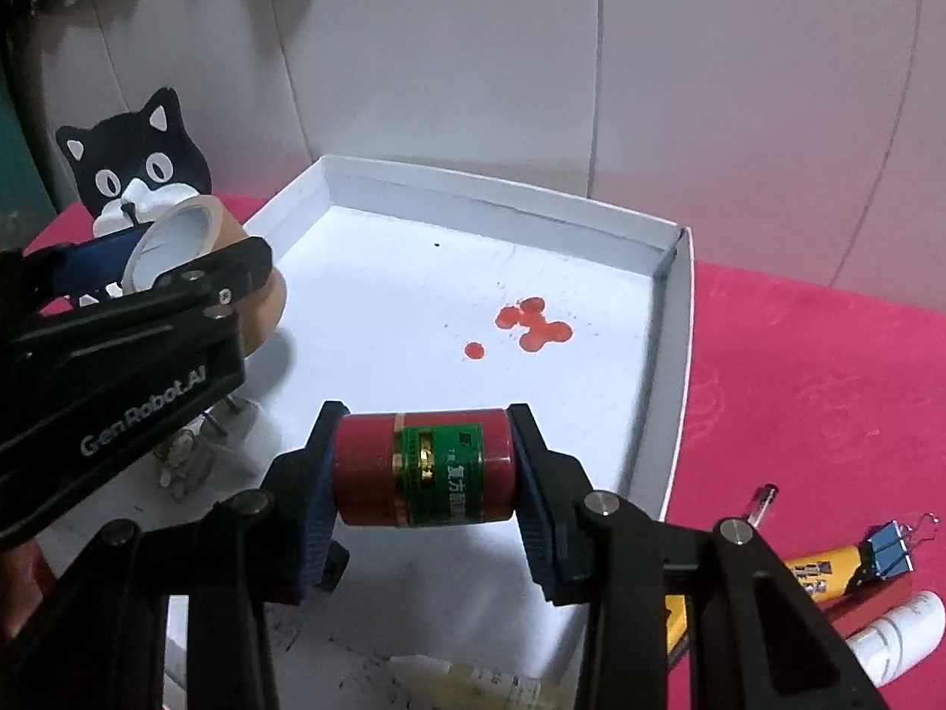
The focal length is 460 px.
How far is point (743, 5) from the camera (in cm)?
15.6
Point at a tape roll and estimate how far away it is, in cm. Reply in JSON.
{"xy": [160, 251], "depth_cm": 16.3}
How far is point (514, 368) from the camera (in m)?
0.227
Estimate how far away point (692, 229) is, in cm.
25.5
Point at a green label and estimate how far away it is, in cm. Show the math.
Location: (440, 479)
Opposite edges: (397, 476), (484, 473)
Apparent size = sqrt((484 - 397)**2 + (476 - 473)**2) = 87 px
True size ~ 1.9 cm
Depth = focal length * true size / apparent size = 460 * 1.9 / 87 = 10.0 cm
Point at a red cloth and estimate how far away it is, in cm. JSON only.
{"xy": [791, 401], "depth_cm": 18.4}
